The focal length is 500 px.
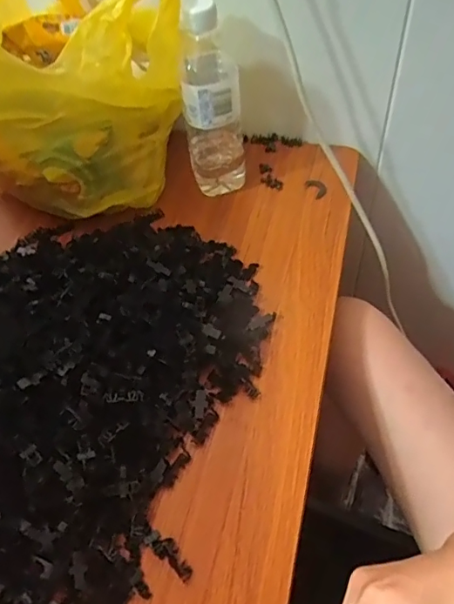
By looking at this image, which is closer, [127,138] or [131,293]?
[131,293]

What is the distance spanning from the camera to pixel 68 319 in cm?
46.2

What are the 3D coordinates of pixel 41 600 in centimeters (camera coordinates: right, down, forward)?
(-14.0, 22.4, 37.5)

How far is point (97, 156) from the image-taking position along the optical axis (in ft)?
1.872

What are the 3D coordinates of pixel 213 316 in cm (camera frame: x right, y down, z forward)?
(-1.4, 1.4, 49.1)

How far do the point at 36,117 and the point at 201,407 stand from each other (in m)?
0.337

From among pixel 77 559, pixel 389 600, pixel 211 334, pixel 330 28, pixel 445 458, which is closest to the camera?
pixel 389 600

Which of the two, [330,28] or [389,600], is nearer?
[389,600]

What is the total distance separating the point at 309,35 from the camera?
0.619 meters

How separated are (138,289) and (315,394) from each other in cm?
19.8

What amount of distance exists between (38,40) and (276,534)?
54.8 cm

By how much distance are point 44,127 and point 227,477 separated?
39.9cm

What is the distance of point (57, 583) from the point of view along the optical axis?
0.384 metres

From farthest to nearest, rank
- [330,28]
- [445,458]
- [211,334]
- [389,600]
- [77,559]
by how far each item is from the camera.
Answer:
[330,28], [445,458], [211,334], [77,559], [389,600]

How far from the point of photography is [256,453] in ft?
1.450

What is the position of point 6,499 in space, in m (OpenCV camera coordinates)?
(-0.175, 0.157, 0.397)

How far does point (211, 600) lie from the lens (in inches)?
14.82

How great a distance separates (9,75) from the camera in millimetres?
470

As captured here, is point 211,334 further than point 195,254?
No

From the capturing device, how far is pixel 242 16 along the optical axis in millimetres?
572

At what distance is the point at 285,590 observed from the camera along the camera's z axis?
0.372m

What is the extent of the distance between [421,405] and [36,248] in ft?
1.557

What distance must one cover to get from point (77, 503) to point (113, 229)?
0.318 meters
